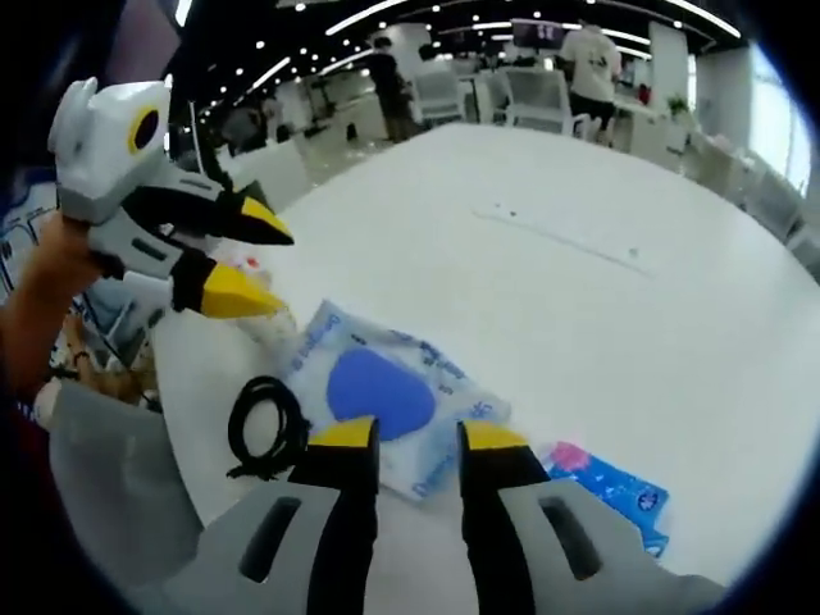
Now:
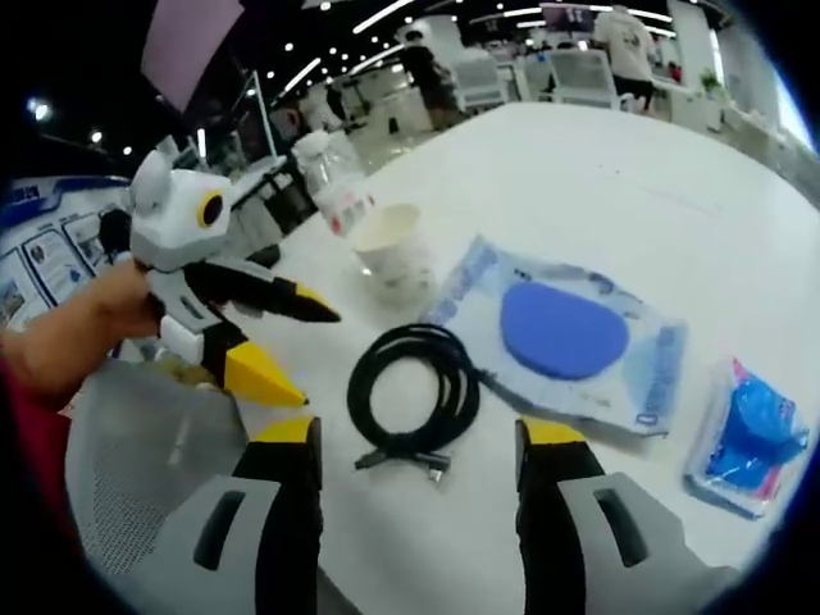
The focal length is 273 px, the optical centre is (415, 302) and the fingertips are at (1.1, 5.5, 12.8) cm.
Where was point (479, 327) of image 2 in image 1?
[313, 385]
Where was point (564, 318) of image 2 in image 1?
[378, 386]
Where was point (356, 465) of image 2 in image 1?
[227, 475]
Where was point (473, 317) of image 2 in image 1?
[311, 375]
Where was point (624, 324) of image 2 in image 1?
[433, 398]
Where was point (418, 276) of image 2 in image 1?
[275, 334]
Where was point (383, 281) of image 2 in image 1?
[251, 336]
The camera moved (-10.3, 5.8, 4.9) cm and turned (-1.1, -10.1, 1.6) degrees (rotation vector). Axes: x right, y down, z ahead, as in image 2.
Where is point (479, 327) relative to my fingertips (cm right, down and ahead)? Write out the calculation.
Same point in image 1: (313, 385)
Lens distortion: too large to triangulate
Estimated depth ~ 21.3 cm
Right of the camera = (x - centre x) * depth / focal length = (479 - 415) * 21.3 / 273 = 5.0 cm
Down from the camera = (y - centre y) * depth / focal length = (327 - 302) * 21.3 / 273 = 2.0 cm
Offset = (right, down, depth) - fingertips = (5.0, 2.0, 21.3) - (1.1, 5.5, 12.8) = (3.9, -3.5, 8.5) cm
Between the fingers? no
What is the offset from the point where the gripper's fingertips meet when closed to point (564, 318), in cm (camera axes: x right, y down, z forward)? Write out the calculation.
Same point in image 1: (378, 386)
Lens distortion: too large to triangulate
Estimated depth ~ 18.6 cm
Right of the camera ~ 11.4 cm
Down from the camera ~ 1.2 cm
Offset = (right, down, depth) - fingertips = (11.4, 1.2, 18.6) - (1.1, 5.5, 12.8) = (10.3, -4.3, 5.8) cm
Between the fingers? no
